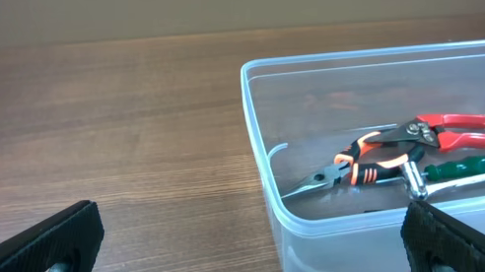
Tell the distance of the fingers tips to the screwdriver located at [472, 166]. A rough figure will do. Tell me briefly.

Estimated at 29 cm.

